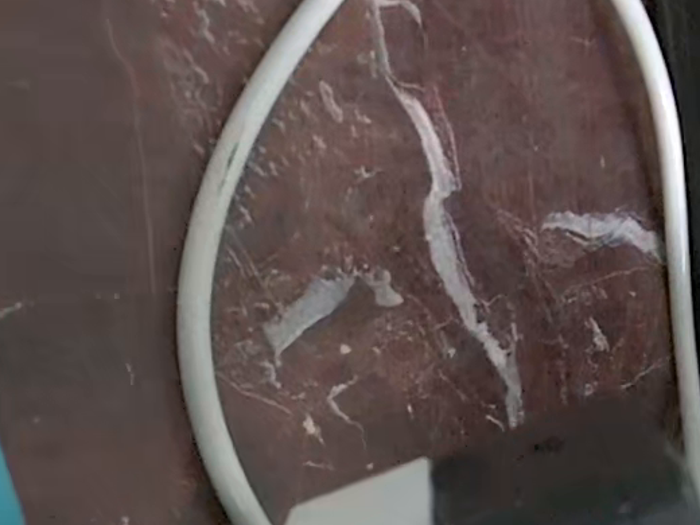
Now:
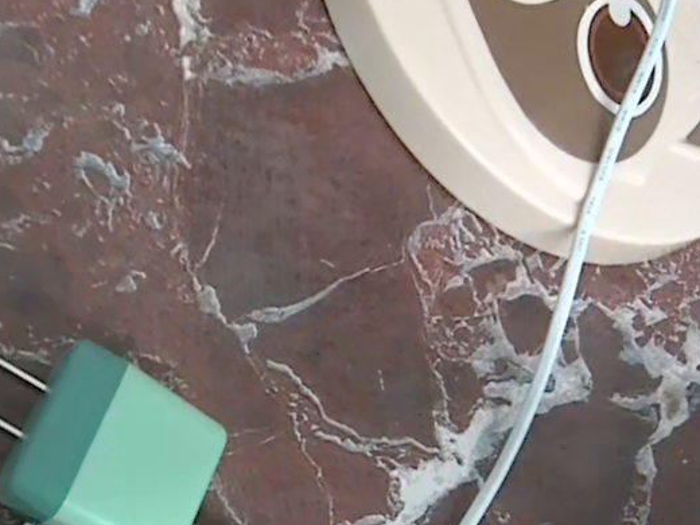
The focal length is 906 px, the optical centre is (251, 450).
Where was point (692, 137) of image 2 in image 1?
out of view
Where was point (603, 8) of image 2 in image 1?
out of view
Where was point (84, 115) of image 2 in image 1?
out of view
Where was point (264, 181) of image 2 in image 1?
out of view
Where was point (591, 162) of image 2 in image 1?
out of view
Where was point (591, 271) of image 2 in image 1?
out of view
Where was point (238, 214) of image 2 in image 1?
out of view
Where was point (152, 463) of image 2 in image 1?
out of view
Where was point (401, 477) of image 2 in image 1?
out of view
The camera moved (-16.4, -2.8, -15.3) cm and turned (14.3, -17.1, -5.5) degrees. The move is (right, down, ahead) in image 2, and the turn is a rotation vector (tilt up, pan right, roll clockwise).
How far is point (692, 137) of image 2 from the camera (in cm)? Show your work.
Match in image 1: out of view, so can't triangulate
Depth ≈ 33.0 cm
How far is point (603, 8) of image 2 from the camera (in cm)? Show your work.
Match in image 1: out of view, so can't triangulate
Depth ≈ 30.9 cm
